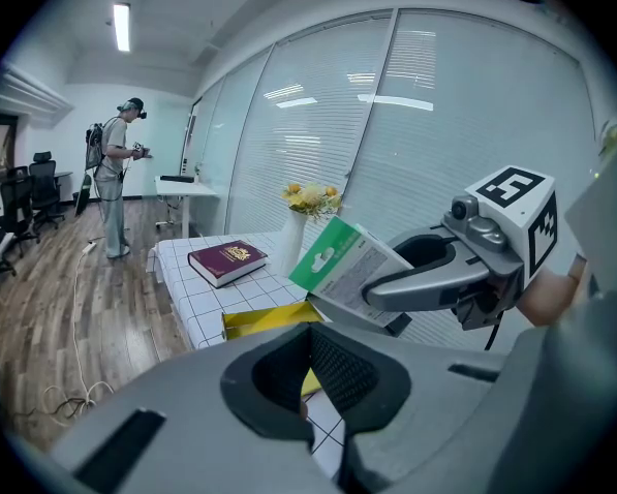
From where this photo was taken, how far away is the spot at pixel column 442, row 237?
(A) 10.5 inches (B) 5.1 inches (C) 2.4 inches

B

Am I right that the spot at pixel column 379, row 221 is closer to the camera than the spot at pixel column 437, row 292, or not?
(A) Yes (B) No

B

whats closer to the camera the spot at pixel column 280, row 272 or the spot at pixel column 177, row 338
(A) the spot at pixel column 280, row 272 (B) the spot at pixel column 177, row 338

A

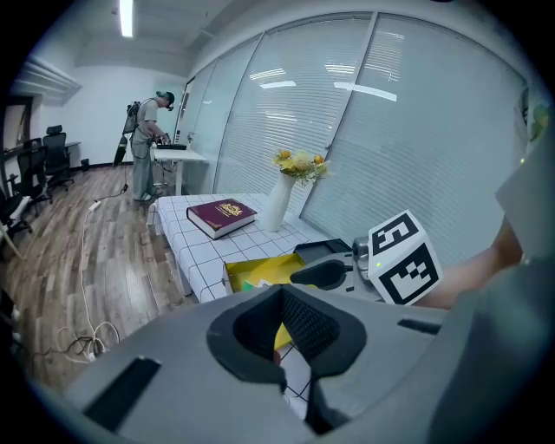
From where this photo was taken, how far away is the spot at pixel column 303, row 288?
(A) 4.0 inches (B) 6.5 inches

A

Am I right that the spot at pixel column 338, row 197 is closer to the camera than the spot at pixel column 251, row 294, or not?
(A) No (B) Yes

A

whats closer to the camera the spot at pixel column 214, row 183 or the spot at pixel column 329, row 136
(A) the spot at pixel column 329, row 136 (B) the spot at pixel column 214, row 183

A

